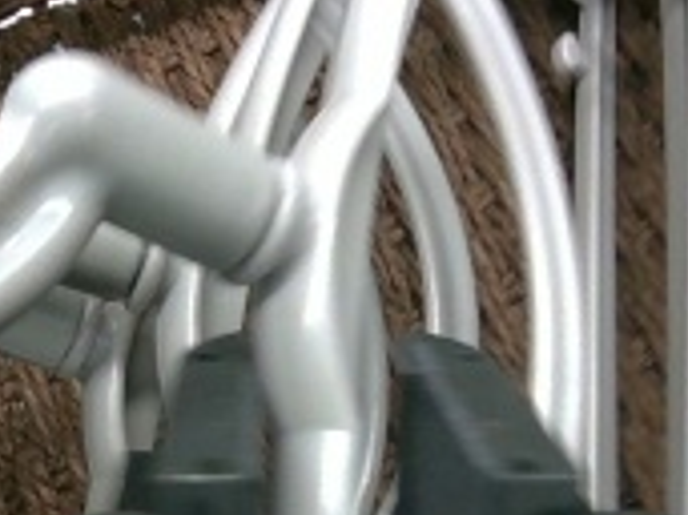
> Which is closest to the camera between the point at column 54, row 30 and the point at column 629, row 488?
Should be the point at column 629, row 488.
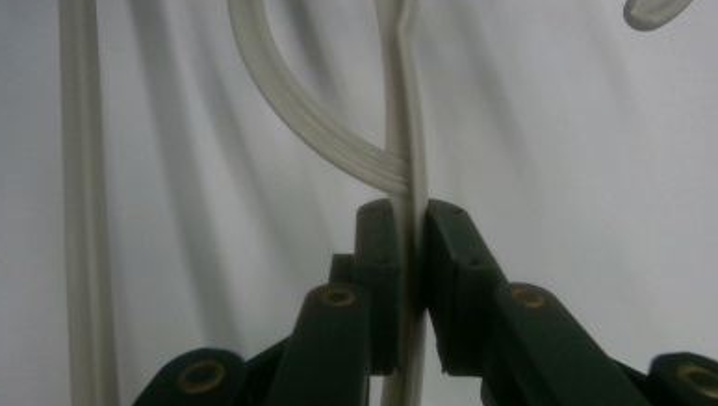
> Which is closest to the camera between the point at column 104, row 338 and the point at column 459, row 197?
Should be the point at column 104, row 338.
